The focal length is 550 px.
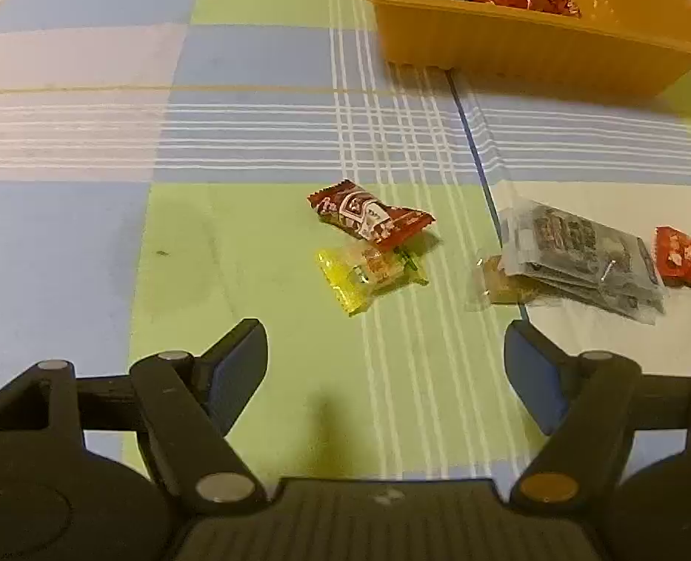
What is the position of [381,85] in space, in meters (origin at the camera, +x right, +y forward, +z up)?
(0.022, 0.326, 0.120)

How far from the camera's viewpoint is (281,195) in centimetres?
27.2

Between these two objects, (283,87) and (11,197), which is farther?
(283,87)

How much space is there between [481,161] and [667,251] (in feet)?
0.381

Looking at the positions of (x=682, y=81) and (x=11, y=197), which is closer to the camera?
(x=11, y=197)

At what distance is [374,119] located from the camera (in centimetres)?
31.0

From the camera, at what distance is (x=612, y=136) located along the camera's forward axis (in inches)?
12.55

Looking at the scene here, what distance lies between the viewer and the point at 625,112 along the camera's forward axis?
0.333m

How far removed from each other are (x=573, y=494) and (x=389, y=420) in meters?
0.158

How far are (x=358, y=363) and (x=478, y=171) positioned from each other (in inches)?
5.29

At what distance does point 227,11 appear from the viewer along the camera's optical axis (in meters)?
0.355

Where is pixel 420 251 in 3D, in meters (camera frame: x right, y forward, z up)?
(0.035, 0.262, 0.014)

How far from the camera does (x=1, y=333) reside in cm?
21.4

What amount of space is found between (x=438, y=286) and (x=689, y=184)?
0.192 meters

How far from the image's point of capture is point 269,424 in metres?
0.211

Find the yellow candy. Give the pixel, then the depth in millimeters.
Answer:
[369,273], 239 millimeters

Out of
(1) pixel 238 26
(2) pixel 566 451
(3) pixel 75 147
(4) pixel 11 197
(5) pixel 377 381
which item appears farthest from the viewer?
(1) pixel 238 26

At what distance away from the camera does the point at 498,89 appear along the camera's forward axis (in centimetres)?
33.2
